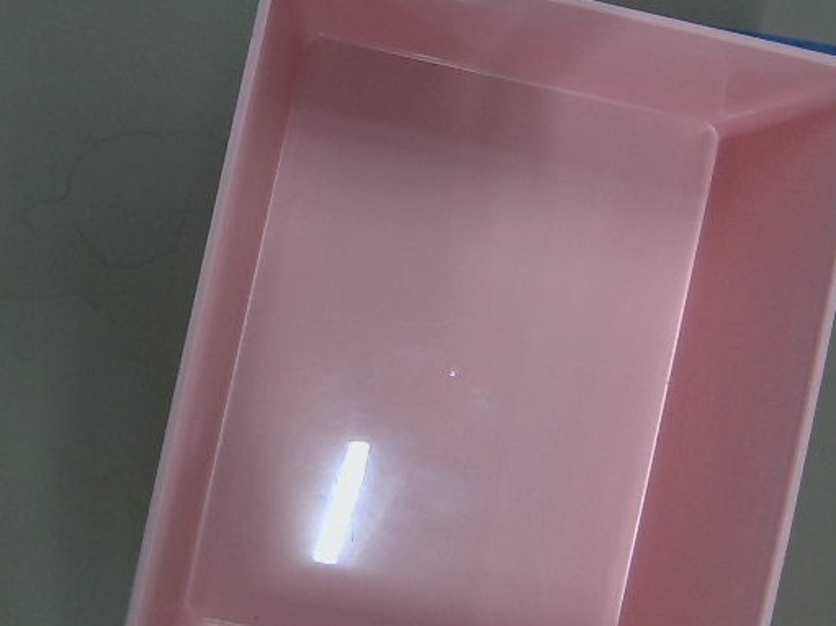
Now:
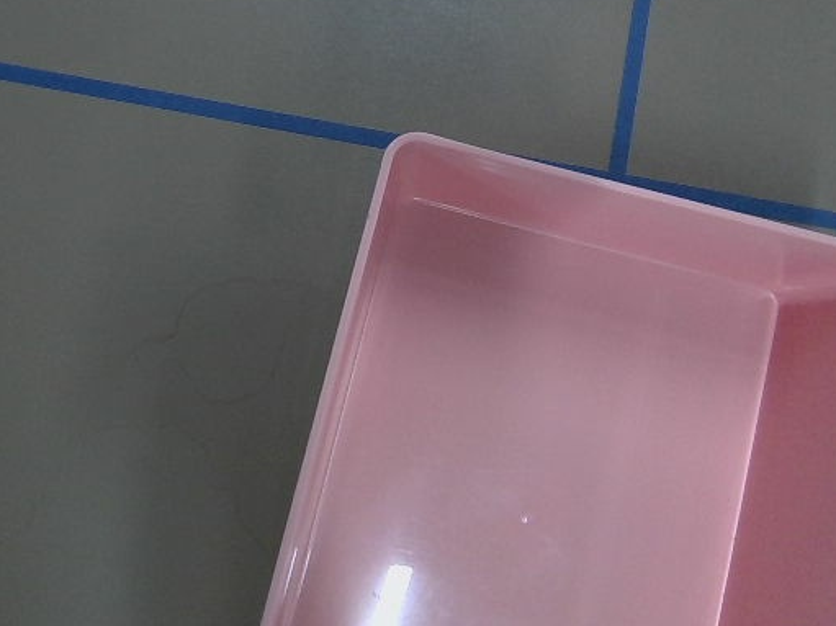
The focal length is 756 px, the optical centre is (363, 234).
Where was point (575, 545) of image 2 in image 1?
[505, 396]
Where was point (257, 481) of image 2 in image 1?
[168, 347]
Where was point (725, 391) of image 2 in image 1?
[662, 232]
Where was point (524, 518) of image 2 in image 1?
[451, 372]
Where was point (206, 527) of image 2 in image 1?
[116, 397]
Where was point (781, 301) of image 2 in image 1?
[722, 134]
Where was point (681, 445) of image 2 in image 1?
[615, 289]
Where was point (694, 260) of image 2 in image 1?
[629, 90]
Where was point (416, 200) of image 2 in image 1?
[322, 36]
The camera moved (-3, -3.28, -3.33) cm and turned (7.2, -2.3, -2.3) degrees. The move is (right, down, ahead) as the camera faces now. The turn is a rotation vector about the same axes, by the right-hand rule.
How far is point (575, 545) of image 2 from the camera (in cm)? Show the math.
Match in image 1: (505, 396)
Lens distortion: small
With the camera's turn undone = (505, 396) rotated by (-7.2, 2.3, 2.3) degrees = (534, 507)
Parallax in x = 534 − 575 = -41 px
Pixels from centre = 534 − 363 = 171 px
Depth = (focal length × move right − pixels from centre × move ahead) ÷ parallax = (756 × (-3) − 171 × (-3.33)) ÷ (-41) = (-2268 − (-569.43)) ÷ (-41) = -1698.57 ÷ (-41) = 41.4 cm
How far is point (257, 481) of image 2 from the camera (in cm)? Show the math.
Match in image 1: (168, 347)
Lens distortion: small
With the camera's turn undone = (168, 347) rotated by (-7.2, 2.3, 2.3) degrees = (189, 437)
Parallax in x = 189 − 257 = -68 px
Pixels from centre = 189 − 363 = -174 px
Depth = (focal length × move right − pixels from centre × move ahead) ÷ parallax = (756 × (-3) − (-174) × (-3.33)) ÷ (-68) = (-2268 − 579.42) ÷ (-68) = -2847.42 ÷ (-68) = 41.9 cm
